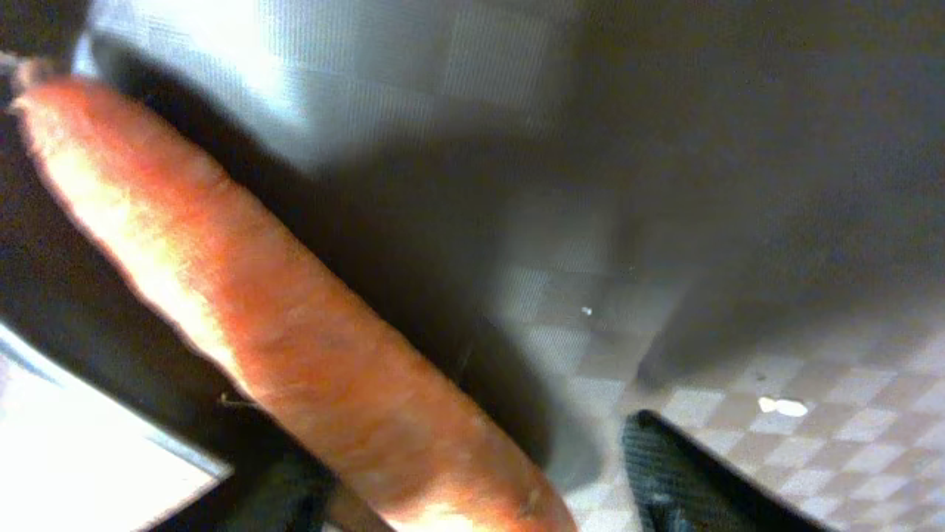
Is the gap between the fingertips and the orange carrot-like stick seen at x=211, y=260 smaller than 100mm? Yes.
